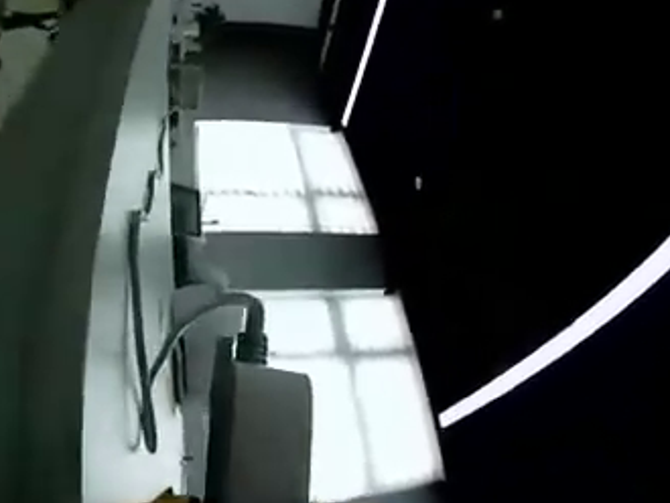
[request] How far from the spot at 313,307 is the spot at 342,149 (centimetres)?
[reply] about 226.5 cm
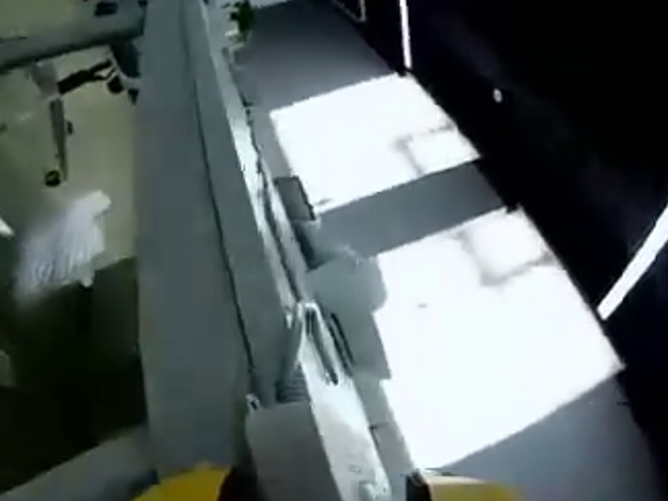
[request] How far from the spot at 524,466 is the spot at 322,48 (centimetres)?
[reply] about 500.5 cm
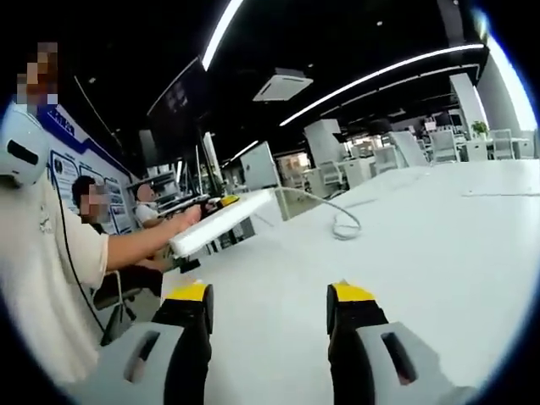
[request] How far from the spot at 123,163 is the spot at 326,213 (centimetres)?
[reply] about 536.9 cm
